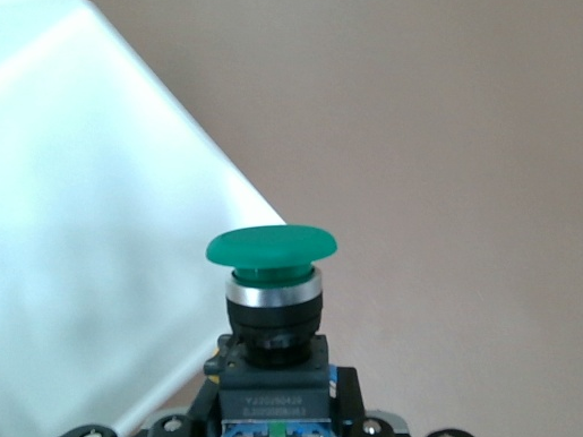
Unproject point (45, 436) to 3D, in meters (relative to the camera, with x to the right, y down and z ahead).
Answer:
(-0.168, 0.149, 0.301)

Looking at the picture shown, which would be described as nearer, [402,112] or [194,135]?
[194,135]

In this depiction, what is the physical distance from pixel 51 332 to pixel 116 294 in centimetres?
5.0

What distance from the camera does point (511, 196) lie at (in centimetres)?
39.9

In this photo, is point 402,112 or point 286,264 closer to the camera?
point 286,264

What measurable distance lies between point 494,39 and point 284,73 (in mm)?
208

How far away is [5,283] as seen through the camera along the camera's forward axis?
1.030 ft

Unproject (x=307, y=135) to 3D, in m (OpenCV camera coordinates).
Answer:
(0.015, -0.074, 0.395)

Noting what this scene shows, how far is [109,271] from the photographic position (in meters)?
0.317

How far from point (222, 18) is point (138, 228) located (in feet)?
0.688

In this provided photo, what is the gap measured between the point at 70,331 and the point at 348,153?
26.1cm

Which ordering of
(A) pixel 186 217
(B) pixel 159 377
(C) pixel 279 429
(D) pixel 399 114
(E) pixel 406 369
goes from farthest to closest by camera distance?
1. (D) pixel 399 114
2. (E) pixel 406 369
3. (A) pixel 186 217
4. (B) pixel 159 377
5. (C) pixel 279 429

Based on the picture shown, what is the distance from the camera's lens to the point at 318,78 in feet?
1.321

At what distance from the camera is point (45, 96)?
336 mm

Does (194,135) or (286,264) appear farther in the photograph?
(194,135)

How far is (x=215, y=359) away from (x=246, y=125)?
281 millimetres

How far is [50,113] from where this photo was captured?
0.334 meters

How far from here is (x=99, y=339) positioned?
0.310 meters

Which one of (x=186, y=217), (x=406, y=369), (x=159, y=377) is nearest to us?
(x=159, y=377)

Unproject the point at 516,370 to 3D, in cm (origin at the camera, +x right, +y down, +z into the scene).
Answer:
(20.4, 13.8, 38.0)

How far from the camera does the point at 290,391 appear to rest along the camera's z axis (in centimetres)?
12.7

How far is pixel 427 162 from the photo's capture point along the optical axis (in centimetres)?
39.9

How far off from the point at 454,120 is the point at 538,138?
0.084 metres
